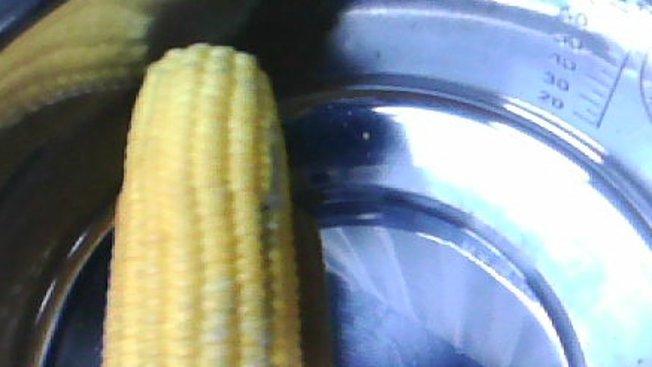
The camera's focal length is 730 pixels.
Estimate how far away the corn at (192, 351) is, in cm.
15.8
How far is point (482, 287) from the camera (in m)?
0.213
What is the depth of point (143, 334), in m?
0.152
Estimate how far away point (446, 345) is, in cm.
21.1
